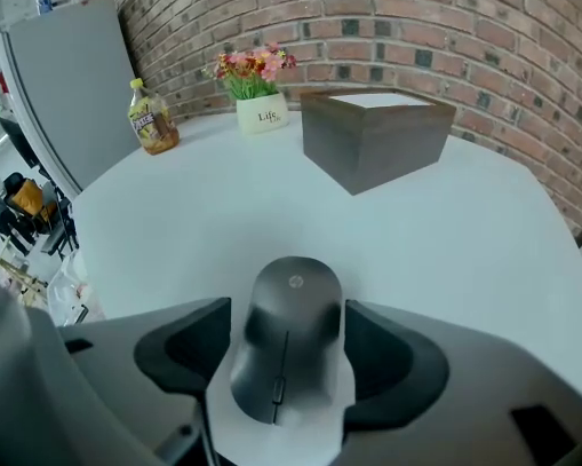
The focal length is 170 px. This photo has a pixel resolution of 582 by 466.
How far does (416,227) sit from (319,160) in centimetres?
15.4

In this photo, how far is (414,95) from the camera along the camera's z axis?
0.677 feet

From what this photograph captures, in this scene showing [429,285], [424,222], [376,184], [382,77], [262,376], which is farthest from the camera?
[382,77]

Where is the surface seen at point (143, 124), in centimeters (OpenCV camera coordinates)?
(-37.2, -26.6, 30.0)

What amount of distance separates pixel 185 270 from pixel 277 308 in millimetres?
117

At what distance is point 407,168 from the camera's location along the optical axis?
0.209m

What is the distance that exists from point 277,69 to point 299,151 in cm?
15.9

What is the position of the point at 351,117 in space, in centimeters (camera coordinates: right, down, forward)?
(5.9, -11.0, 14.0)

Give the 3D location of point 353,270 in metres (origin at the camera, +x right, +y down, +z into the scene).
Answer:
(0.054, 0.033, 0.144)

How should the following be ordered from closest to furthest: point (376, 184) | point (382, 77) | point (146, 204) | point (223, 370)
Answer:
point (223, 370) < point (376, 184) < point (146, 204) < point (382, 77)

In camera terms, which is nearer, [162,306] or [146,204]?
[162,306]

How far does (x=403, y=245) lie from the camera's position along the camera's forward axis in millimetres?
153

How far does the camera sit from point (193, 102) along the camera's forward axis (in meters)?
0.578

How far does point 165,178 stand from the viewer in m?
0.280

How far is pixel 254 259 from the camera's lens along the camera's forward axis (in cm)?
16.0

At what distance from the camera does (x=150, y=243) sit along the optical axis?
0.181 m

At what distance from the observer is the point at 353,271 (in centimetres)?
14.4

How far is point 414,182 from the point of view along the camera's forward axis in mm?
208

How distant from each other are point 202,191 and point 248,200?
0.273ft

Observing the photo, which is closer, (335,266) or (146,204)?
(335,266)

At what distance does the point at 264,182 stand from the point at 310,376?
0.218 meters

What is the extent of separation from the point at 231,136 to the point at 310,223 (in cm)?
33.5
